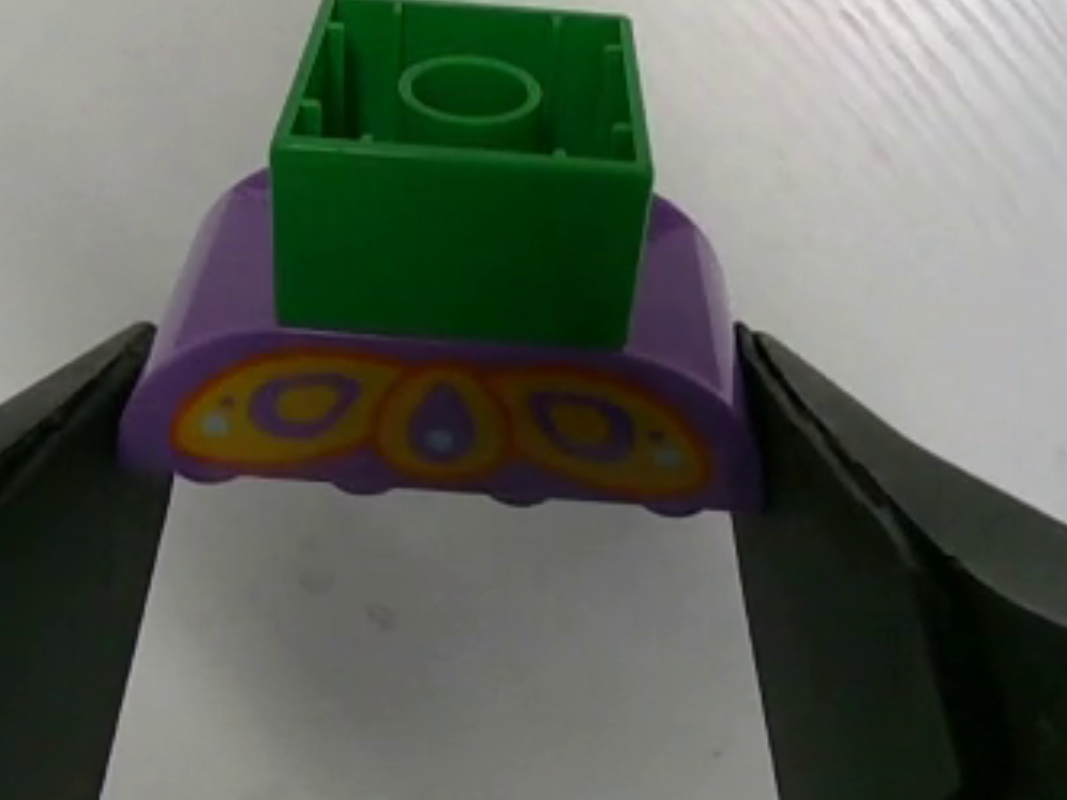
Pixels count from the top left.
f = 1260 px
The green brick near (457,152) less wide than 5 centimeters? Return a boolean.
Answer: True
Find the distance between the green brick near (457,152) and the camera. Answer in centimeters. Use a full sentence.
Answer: Along the camera's viewing axis, the green brick near (457,152) is 10.4 centimeters out.
